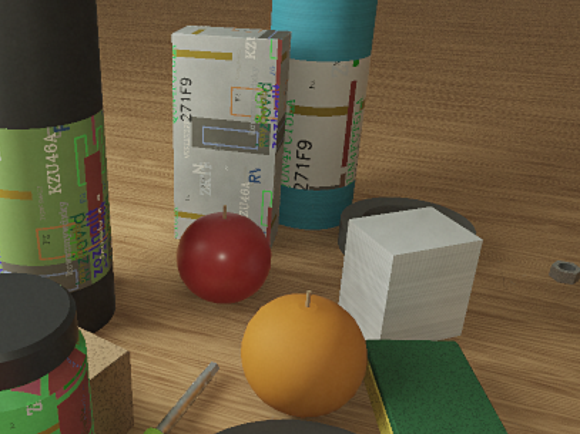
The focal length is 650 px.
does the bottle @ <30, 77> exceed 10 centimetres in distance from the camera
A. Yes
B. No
A. Yes
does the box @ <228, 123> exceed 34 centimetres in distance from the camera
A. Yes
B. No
A. Yes
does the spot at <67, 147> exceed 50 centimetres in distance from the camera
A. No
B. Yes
A. No
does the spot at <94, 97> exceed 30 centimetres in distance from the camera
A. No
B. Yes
B. Yes
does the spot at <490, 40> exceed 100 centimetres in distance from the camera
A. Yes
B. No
A. Yes
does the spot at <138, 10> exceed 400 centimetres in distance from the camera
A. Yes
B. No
B. No
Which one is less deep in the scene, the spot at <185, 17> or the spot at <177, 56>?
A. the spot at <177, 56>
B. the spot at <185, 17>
A. the spot at <177, 56>
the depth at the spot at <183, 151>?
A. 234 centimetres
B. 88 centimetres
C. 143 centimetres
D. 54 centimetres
D. 54 centimetres
